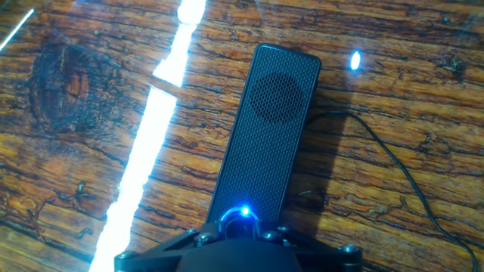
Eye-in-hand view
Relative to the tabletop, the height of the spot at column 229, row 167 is 0.06 meters.
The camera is 0.34 meters above the tabletop.
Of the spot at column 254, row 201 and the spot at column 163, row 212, the spot at column 163, row 212 is lower.
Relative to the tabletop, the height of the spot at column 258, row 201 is 0.06 meters.
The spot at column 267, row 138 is 0.06 meters above the tabletop.
